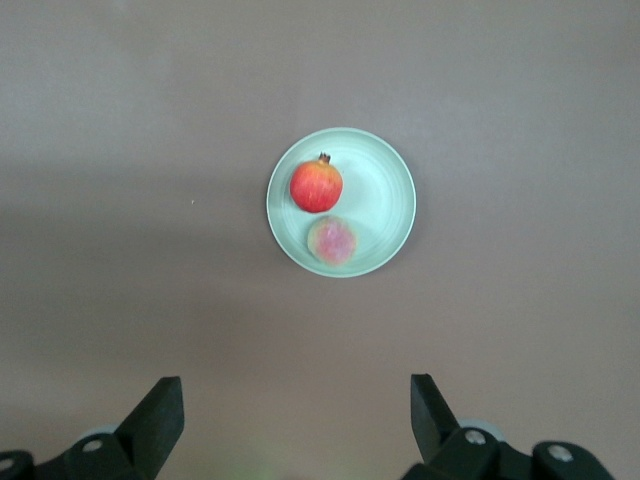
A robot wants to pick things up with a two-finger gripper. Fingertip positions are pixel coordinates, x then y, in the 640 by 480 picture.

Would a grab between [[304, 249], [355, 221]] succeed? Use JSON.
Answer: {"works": true}

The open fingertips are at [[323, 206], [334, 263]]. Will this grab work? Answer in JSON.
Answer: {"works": false, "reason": "blocked"}

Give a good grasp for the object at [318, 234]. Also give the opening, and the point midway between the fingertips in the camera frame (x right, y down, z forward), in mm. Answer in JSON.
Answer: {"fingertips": [[304, 233], [361, 246]], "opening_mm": 90, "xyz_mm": [15, -2, 595]}

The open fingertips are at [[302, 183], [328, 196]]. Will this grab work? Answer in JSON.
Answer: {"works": false, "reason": "too_narrow"}

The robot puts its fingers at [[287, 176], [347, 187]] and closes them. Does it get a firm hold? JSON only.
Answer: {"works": true}

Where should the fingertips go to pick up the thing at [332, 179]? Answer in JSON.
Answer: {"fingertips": [[297, 162], [335, 210]]}

